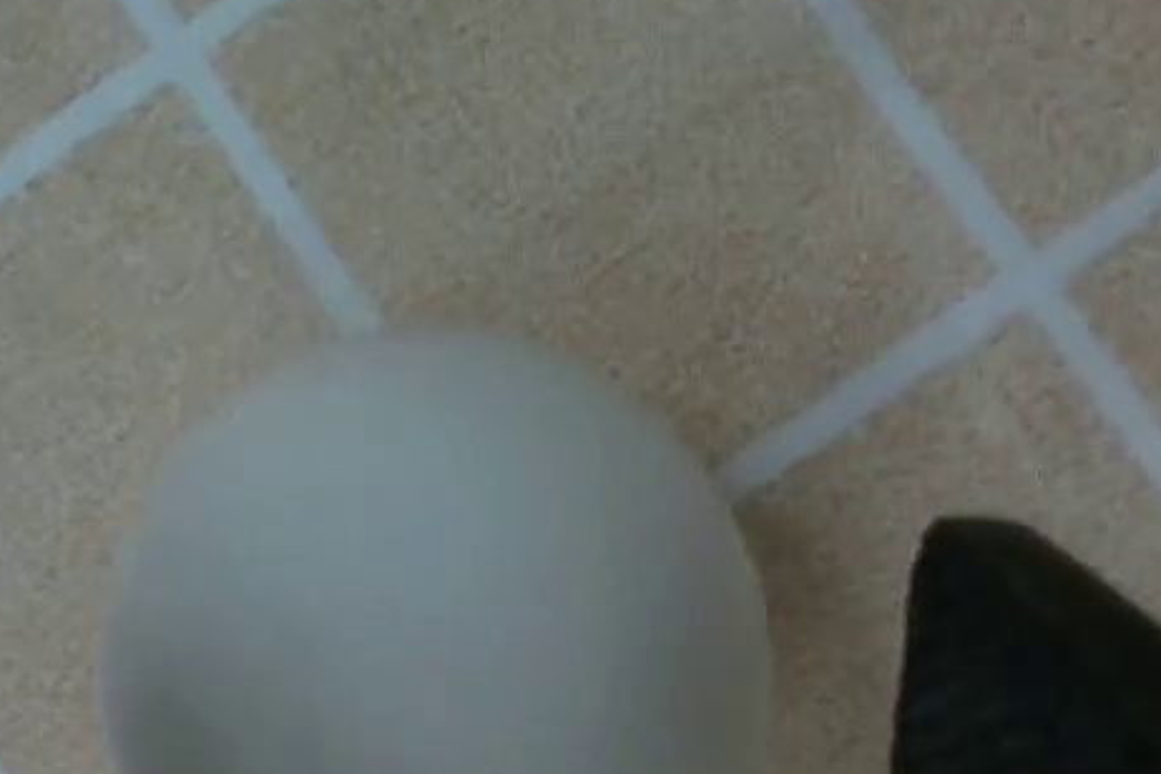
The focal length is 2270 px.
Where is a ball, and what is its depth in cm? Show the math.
Location: (438, 611)
Edge pixels: (106, 649), (767, 649)
Apparent size = 767 − 106 = 661 px
Actual size ≈ 3.9 cm
Distance from the camera = focal length × actual size ÷ apparent size = 2270 × 3.9 ÷ 661 = 13.4 cm
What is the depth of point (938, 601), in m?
0.11
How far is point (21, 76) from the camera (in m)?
0.16
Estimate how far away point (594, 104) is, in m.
0.16
